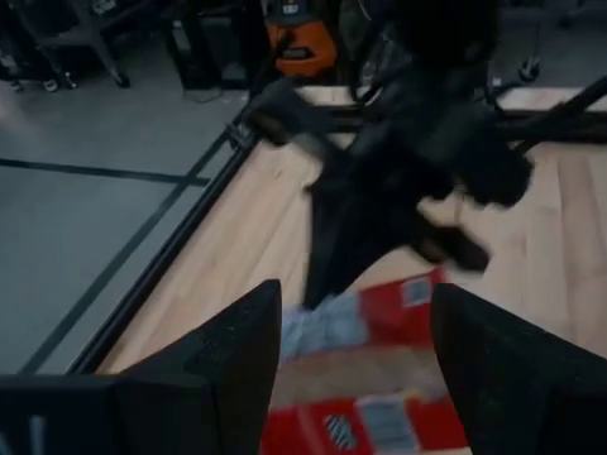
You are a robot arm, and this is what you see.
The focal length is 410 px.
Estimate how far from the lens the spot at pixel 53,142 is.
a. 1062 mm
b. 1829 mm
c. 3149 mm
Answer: c
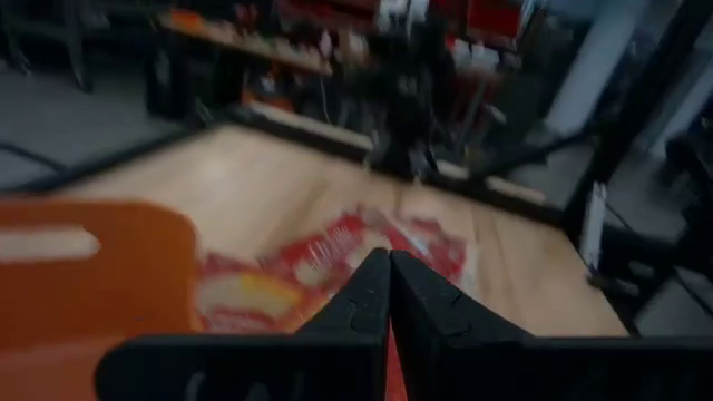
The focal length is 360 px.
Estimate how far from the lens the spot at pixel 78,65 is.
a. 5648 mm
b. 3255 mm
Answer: b
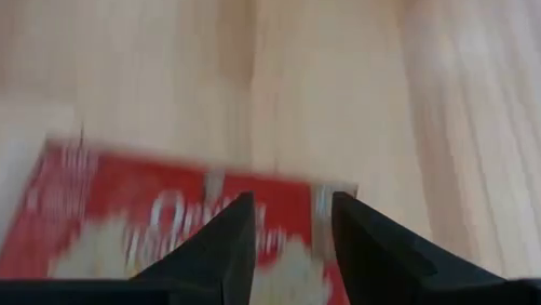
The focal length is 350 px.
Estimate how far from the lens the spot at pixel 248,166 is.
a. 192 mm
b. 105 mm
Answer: a
